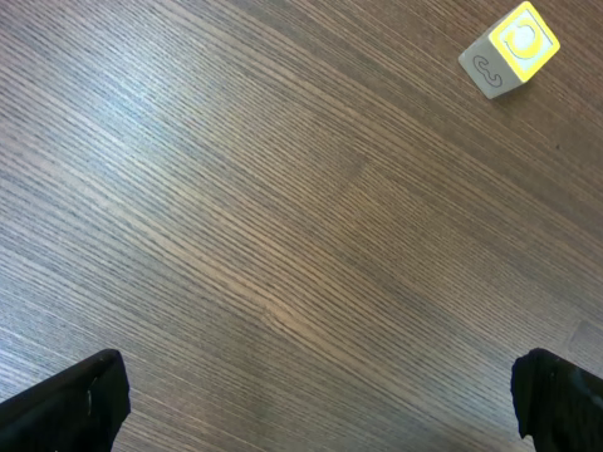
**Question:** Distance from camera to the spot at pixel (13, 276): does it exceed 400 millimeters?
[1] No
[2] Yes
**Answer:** [1] No

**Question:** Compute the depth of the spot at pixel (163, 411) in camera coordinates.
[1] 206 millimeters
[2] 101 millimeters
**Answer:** [1] 206 millimeters

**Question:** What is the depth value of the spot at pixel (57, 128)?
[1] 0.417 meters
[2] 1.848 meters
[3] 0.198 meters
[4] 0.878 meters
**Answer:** [3] 0.198 meters

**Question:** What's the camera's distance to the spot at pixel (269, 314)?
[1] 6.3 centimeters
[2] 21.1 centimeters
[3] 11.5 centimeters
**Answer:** [2] 21.1 centimeters

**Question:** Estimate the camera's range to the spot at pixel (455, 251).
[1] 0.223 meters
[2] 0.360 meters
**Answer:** [1] 0.223 meters

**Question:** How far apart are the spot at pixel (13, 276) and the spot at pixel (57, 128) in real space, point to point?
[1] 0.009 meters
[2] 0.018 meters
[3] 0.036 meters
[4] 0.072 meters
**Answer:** [4] 0.072 meters

